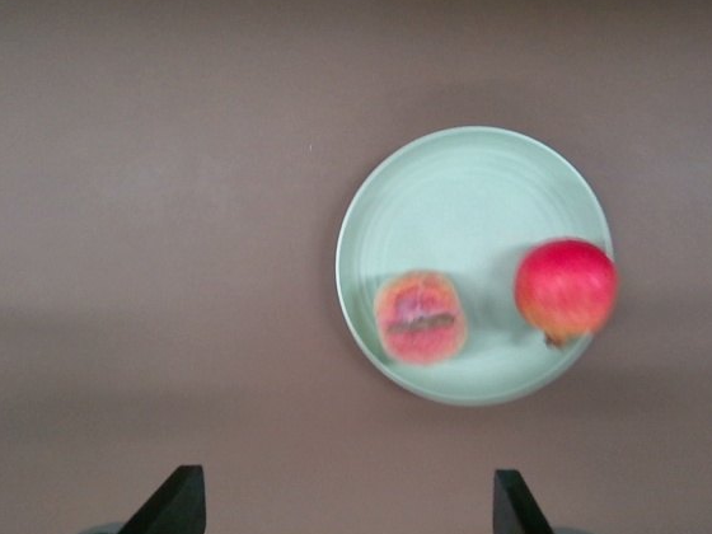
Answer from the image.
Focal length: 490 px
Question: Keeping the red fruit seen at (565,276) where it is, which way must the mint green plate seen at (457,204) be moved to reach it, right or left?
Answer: Right

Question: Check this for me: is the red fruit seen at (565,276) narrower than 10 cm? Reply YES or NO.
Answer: YES

